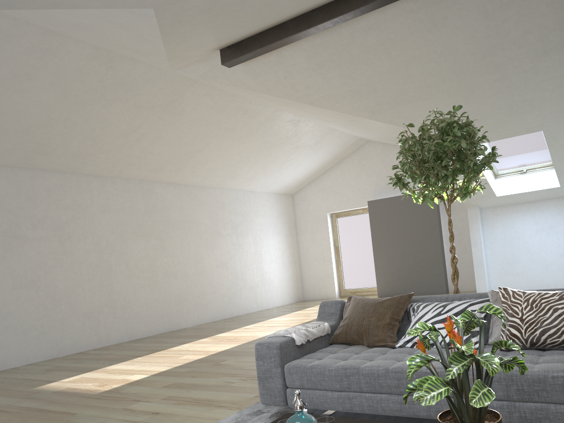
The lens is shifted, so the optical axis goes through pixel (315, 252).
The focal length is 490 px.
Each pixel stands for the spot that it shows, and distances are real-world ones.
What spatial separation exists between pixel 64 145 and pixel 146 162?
1.50 meters

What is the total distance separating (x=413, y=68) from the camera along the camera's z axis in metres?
5.96

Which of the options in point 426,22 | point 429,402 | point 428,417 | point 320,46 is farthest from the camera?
point 320,46

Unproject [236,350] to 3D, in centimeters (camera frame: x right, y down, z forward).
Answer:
(-99, 122, 611)

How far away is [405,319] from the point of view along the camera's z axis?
10.9 feet

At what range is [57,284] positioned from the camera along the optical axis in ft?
23.8

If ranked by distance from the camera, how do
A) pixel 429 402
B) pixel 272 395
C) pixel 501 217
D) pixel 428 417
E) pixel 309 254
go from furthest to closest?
pixel 309 254 → pixel 501 217 → pixel 272 395 → pixel 428 417 → pixel 429 402

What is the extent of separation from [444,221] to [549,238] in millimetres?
2362

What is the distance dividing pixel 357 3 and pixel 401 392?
13.2 ft

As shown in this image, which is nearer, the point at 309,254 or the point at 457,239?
the point at 457,239

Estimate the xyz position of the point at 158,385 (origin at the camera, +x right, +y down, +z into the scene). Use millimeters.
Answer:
(-1472, 1250, 4570)

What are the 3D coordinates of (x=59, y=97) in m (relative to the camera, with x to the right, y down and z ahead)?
(-3.16, -1.91, 6.02)

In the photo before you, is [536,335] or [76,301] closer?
[536,335]

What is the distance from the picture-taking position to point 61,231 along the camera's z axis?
24.3 feet

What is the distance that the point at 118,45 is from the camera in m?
5.14

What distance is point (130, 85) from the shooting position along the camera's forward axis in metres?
6.36

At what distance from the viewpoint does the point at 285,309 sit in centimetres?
1073

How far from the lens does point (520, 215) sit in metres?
9.10

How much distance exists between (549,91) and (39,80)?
6141 mm

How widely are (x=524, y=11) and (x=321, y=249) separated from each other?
26.2 feet

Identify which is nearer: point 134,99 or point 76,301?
point 134,99

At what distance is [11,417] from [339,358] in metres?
2.92

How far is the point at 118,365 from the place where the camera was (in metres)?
5.92
